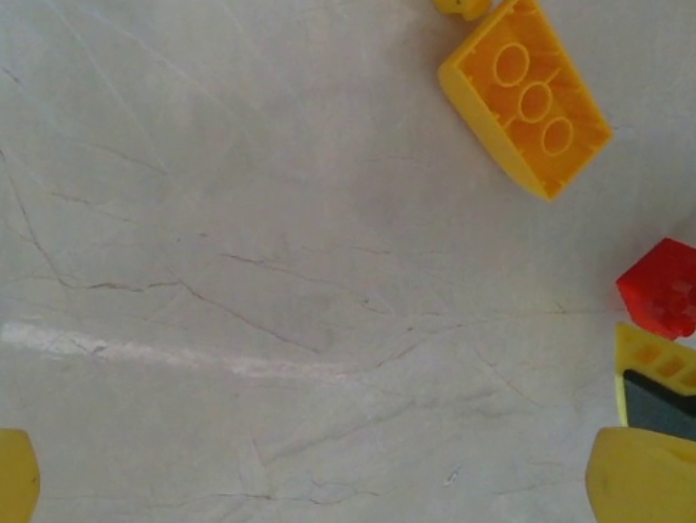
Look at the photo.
Input: which is nearer, the spot at pixel <370, 279> or the spot at pixel <253, 91>
Output: the spot at pixel <253, 91>
Input: which is nearer, the spot at pixel <583, 71> or the spot at pixel <58, 312>
Output: the spot at pixel <58, 312>
Input: which is nearer, the spot at pixel <145, 407> or the spot at pixel <567, 321>
Output: the spot at pixel <145, 407>
Input: From where this photo was taken, how far away is the spot at pixel <246, 114>?
Output: about 167 millimetres
